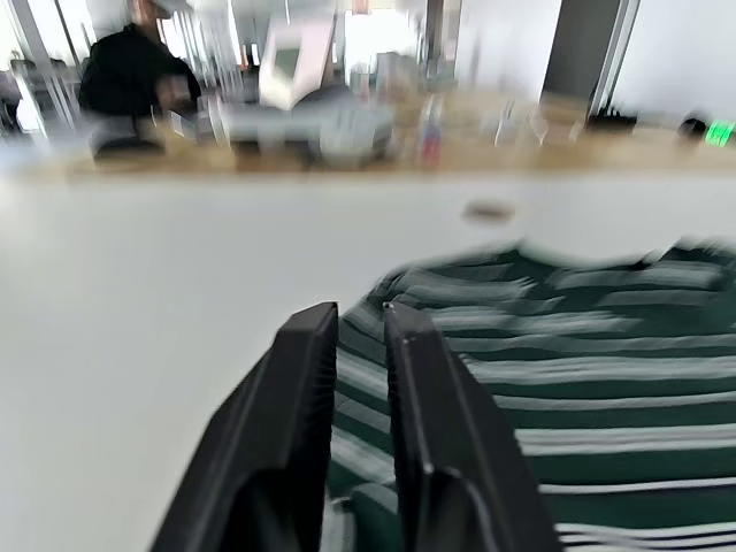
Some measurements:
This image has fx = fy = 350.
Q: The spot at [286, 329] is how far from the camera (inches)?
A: Maybe 3.0 inches.
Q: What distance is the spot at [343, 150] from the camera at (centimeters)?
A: Maybe 46.3 centimeters.
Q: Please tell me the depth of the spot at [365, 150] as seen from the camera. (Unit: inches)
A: Approximately 18.4 inches.
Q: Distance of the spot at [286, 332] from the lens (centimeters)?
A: The camera is 7.4 centimeters from the spot at [286, 332].
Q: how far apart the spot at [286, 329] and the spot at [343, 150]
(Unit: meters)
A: About 0.437 meters.
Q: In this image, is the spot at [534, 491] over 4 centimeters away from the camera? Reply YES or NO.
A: YES
